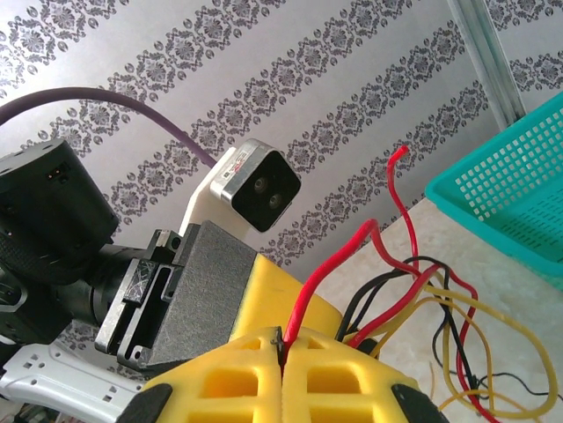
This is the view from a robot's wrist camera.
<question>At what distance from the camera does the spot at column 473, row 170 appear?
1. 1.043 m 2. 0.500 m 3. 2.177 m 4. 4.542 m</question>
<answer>2.</answer>
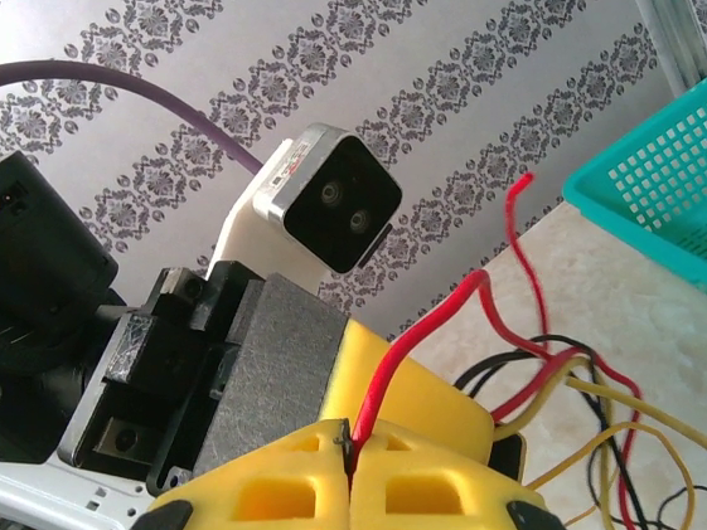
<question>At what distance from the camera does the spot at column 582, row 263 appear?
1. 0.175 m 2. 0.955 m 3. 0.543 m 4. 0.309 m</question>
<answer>3.</answer>
